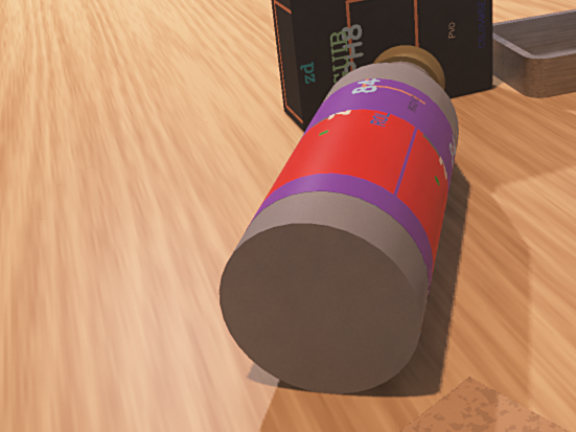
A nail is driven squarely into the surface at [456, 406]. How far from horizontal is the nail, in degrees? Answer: Approx. 90 deg
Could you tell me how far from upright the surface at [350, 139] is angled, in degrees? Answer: Approx. 87 deg
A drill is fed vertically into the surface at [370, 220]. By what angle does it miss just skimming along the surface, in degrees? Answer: Approx. 59 deg
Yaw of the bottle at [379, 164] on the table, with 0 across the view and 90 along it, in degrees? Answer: Approx. 75 deg
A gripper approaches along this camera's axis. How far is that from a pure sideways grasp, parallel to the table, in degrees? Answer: Approx. 29 deg
